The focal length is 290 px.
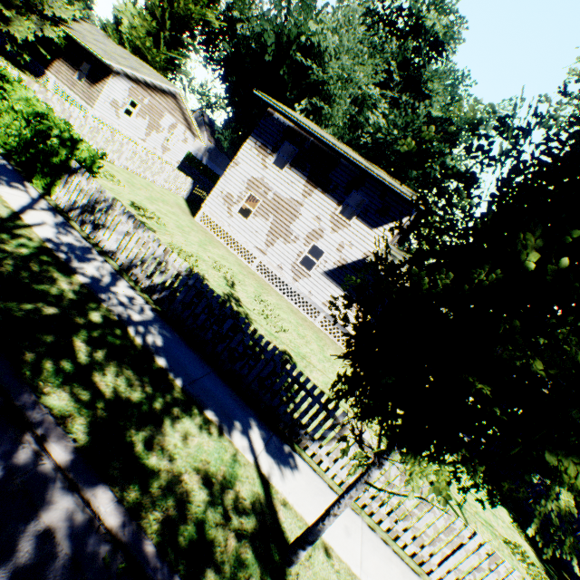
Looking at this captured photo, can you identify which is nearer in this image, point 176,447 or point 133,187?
point 176,447

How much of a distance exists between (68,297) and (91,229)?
10.7 ft

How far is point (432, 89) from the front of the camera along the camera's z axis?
3002cm

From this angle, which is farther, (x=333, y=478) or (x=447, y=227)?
(x=333, y=478)

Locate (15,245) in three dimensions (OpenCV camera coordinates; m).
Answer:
(-5.09, -0.83, 5.38)

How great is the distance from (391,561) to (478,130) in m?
6.64

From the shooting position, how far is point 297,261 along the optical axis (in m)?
16.6

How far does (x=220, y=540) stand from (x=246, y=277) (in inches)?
485

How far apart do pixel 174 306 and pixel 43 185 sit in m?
5.02

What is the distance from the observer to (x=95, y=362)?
4398mm

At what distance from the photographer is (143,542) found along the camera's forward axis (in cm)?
296

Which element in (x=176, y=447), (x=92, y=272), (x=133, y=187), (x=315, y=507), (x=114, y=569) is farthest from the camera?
(x=133, y=187)

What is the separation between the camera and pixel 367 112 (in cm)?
2853

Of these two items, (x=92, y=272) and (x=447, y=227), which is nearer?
(x=447, y=227)

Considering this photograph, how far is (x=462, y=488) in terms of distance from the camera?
3379 millimetres

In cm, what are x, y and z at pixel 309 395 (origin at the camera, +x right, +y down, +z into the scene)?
(41, 220, 603)

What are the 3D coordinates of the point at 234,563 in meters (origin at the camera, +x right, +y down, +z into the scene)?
(-0.65, 3.17, 3.36)

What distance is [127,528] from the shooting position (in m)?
2.97

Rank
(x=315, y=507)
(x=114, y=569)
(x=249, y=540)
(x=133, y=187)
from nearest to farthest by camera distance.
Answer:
(x=114, y=569) < (x=249, y=540) < (x=315, y=507) < (x=133, y=187)

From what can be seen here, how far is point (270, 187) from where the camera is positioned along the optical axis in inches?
671

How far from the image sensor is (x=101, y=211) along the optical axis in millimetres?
7504

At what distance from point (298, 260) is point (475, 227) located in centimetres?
1381

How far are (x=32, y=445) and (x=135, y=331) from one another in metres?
2.64
